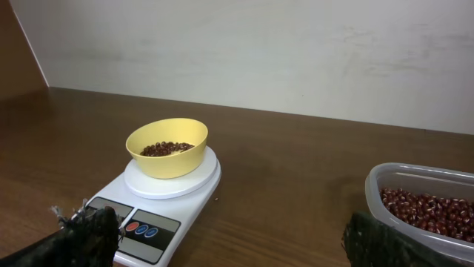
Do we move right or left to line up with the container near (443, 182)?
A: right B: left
A

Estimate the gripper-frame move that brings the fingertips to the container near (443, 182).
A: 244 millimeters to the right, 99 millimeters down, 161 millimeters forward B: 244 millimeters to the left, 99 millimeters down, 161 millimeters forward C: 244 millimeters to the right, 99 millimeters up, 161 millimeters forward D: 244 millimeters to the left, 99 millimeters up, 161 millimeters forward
A

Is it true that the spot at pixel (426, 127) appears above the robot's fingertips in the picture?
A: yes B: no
A

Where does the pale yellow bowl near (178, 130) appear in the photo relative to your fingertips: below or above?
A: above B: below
A

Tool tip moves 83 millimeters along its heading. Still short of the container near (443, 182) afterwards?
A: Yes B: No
A

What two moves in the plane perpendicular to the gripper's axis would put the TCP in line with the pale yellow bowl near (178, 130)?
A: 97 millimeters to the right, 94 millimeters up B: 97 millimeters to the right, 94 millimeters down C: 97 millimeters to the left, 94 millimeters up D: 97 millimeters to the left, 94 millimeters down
D

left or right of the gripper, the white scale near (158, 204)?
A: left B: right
A

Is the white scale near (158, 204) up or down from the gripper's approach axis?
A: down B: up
A

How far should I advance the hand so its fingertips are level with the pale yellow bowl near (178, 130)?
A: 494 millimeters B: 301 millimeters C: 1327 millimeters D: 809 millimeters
B

